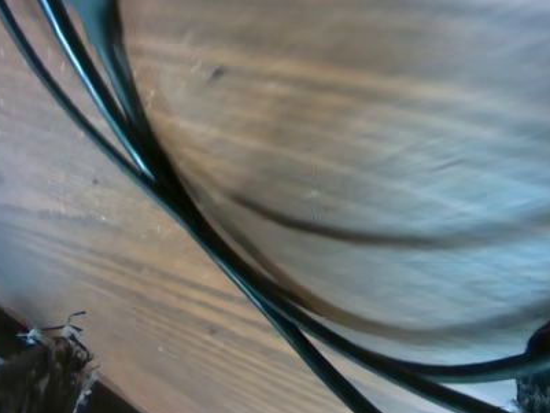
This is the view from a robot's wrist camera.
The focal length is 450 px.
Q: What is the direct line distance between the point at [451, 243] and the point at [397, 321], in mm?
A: 32
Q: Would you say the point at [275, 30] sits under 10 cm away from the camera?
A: yes
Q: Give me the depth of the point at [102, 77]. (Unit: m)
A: 0.131
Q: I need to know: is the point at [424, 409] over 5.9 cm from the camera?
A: yes
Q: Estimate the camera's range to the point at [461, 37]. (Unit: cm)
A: 6.7
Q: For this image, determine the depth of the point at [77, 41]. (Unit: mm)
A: 128
